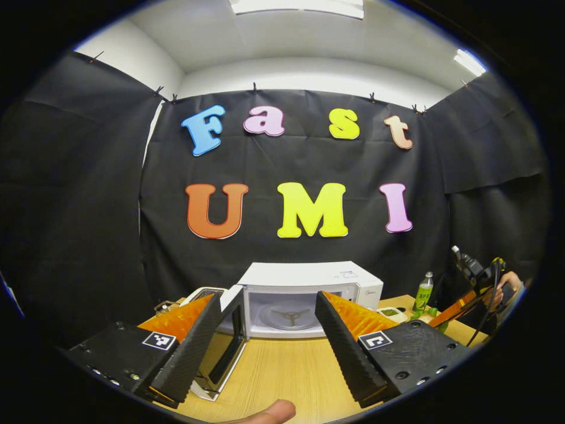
The point at x=278, y=357 and the point at x=293, y=102: distance, in mm? Just the number. 1339
How far into the scene is the point at x=342, y=228, counting from the camera, in mm? Just the number. 874
I need to know if the point at x=214, y=222 is closer than 2000 millimeters to the camera. True or false? True.
How far does the point at x=136, y=106 lie from the point of view of this shot, in mm? Just the number. 626
Less than 230 millimeters from the camera: is that where the point at x=278, y=357 is? True or false? False.
How far do you reckon the point at x=342, y=228 is from the point at x=405, y=292, in mm? Just the number. 600
